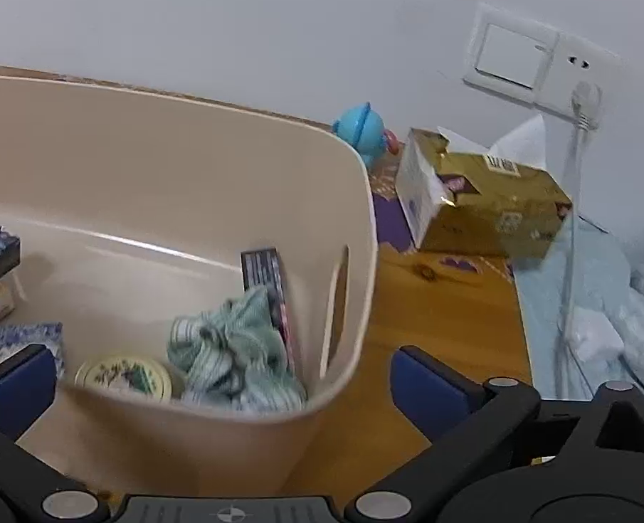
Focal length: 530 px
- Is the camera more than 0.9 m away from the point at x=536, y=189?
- no
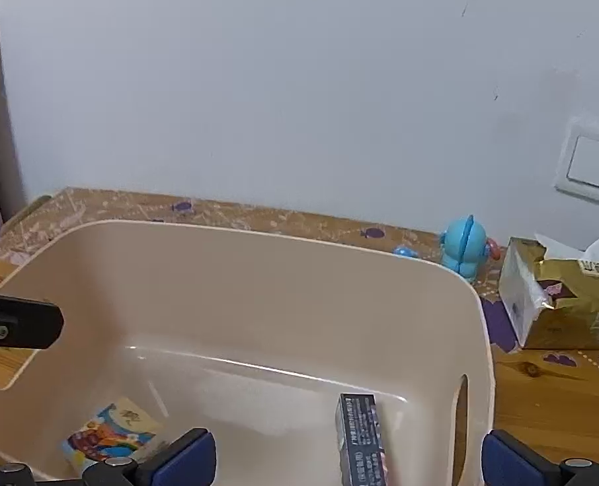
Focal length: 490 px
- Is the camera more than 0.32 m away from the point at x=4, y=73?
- yes
